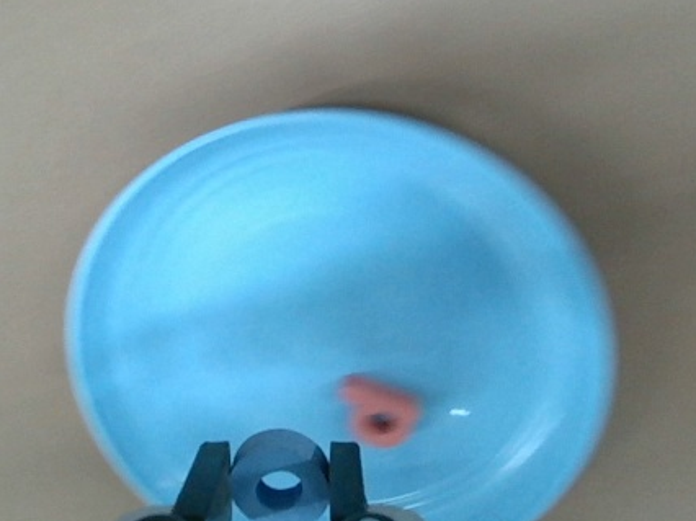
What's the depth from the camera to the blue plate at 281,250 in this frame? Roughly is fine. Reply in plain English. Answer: Measured from the camera, the blue plate at 281,250 is 0.23 m away.
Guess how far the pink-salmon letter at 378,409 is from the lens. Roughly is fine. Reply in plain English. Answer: From where the picture was taken, the pink-salmon letter at 378,409 is about 0.25 m away.
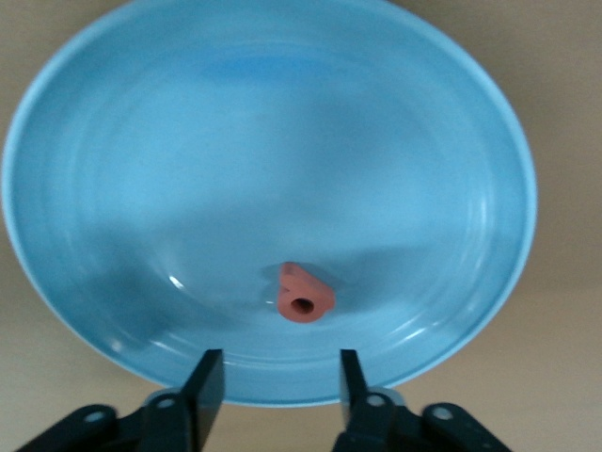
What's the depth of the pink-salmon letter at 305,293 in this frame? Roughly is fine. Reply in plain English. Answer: Measured from the camera, the pink-salmon letter at 305,293 is 0.17 m away.
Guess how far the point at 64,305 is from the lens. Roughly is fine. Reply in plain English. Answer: From where the picture was taken, the point at 64,305 is about 0.15 m away.
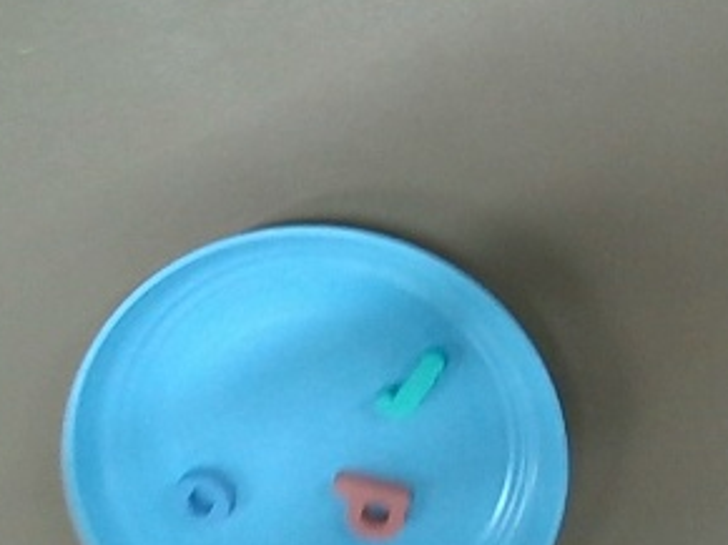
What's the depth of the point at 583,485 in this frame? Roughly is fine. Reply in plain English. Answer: Measured from the camera, the point at 583,485 is 0.40 m away.
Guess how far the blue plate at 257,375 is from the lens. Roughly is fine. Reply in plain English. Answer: From where the picture was taken, the blue plate at 257,375 is about 0.39 m away.
